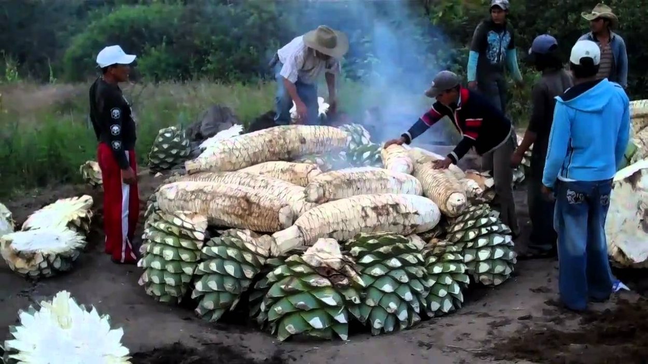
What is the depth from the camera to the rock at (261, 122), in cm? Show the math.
Opposite edges: (246, 131), (275, 124)
Real size parallel to the image plane ≈ 31.9 cm
Apparent size = sqrt((275 - 246)^2 + (131 - 124)^2) = 30 px
Focal length ≈ 700 px
Distance = focal length * real size / apparent size = 700 * 31.9 / 30 = 744.3 cm
